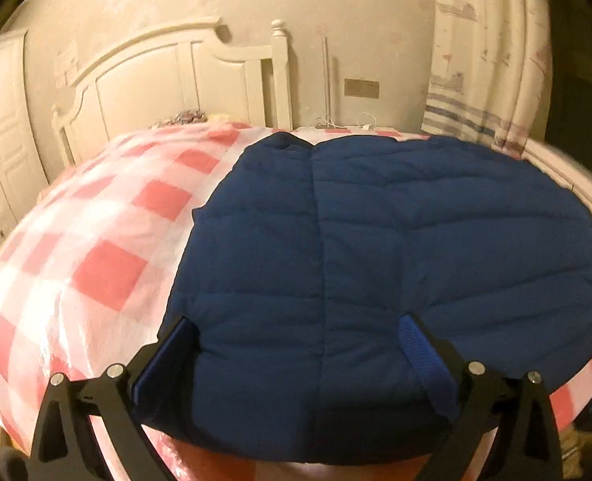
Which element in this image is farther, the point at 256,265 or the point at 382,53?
the point at 382,53

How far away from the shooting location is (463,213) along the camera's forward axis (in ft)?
0.436

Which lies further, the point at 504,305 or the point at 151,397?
the point at 504,305

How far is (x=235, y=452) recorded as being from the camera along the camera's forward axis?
0.067 meters

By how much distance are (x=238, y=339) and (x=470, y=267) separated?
0.125m

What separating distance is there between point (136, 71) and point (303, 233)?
138.6cm

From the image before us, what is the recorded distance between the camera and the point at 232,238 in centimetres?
13.3

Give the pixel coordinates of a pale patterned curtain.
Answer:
(484, 67)

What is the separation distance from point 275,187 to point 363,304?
0.098 m

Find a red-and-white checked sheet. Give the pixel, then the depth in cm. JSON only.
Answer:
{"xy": [97, 235], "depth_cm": 17.2}

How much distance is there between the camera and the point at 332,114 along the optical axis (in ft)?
3.587

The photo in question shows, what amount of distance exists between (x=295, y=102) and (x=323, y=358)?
120.5cm

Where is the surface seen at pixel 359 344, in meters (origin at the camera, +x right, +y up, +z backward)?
(0.027, -0.044, -0.096)

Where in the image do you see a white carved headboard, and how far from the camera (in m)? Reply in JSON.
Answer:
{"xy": [169, 79], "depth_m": 0.904}

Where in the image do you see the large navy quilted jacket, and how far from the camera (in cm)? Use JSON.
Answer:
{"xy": [376, 235], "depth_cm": 13.3}

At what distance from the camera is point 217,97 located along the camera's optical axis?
3.262ft

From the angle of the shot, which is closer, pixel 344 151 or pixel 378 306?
pixel 378 306

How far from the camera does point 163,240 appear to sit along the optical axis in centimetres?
20.3

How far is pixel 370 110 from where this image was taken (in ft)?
3.533

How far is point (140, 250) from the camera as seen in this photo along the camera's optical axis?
18.3 centimetres

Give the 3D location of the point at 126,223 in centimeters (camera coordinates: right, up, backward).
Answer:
(-16.1, 1.7, -19.4)
